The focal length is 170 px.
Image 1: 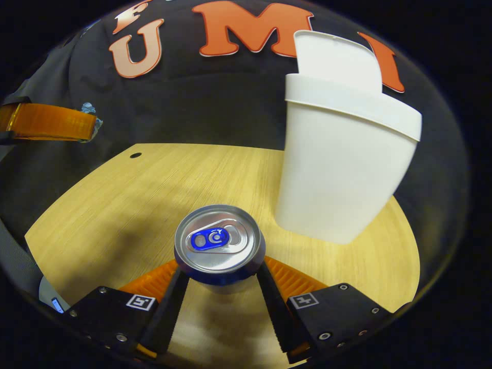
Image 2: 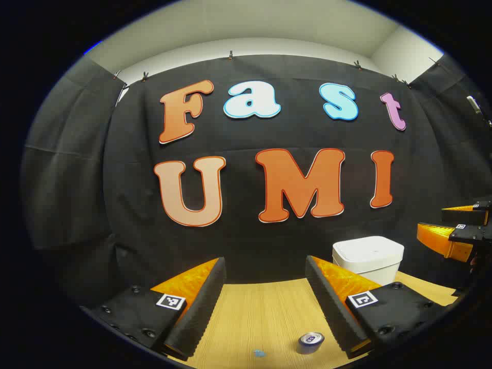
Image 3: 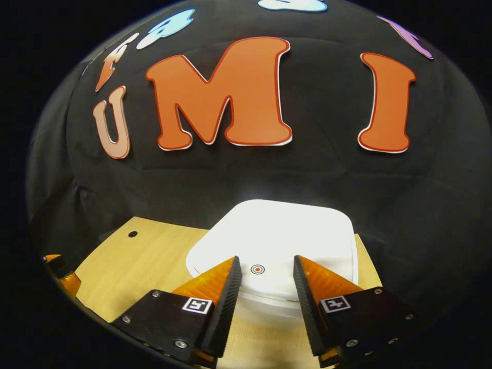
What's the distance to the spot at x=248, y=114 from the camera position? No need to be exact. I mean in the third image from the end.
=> roughly 469mm
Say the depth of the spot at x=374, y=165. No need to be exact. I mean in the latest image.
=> roughly 300mm
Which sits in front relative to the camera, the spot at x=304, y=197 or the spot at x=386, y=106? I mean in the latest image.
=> the spot at x=386, y=106
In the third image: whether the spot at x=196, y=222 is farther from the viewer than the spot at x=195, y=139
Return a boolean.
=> true
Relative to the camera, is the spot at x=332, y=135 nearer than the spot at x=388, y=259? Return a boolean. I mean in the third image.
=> true
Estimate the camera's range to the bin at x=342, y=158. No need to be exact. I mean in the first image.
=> roughly 185mm
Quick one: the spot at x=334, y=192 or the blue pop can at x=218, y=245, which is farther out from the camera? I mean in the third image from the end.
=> the spot at x=334, y=192
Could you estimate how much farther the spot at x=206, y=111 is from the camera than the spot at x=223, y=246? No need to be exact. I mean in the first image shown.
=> roughly 376mm
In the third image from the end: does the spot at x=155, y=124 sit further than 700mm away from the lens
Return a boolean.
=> false
